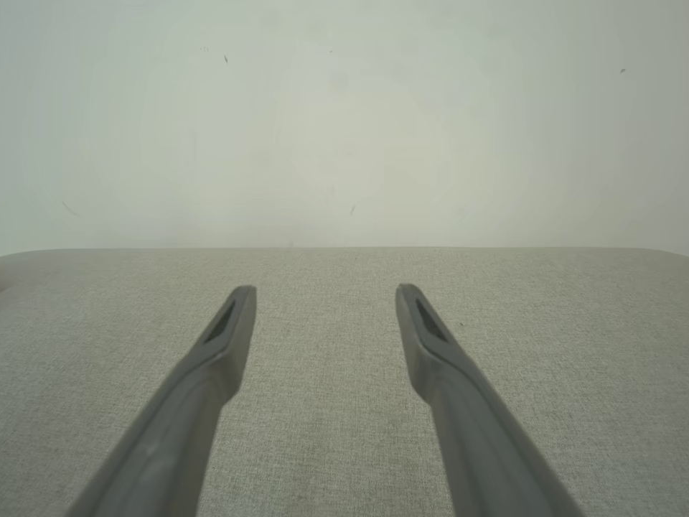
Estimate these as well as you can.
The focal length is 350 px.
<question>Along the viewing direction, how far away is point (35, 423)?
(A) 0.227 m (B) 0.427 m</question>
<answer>(A) 0.227 m</answer>
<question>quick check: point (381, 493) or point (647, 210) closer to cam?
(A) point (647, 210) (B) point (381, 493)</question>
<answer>(B) point (381, 493)</answer>
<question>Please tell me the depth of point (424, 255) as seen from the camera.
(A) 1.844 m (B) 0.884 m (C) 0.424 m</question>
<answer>(C) 0.424 m</answer>
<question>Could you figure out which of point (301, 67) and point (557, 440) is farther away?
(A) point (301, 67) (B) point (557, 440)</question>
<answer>(A) point (301, 67)</answer>
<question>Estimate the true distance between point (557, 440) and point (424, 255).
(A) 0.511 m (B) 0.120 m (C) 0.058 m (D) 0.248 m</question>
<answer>(D) 0.248 m</answer>
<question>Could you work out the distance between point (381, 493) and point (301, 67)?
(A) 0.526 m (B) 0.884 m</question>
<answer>(A) 0.526 m</answer>
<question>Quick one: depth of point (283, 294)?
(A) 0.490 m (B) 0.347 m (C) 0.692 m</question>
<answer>(B) 0.347 m</answer>
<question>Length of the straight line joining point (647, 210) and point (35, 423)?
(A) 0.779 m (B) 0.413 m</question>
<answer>(A) 0.779 m</answer>
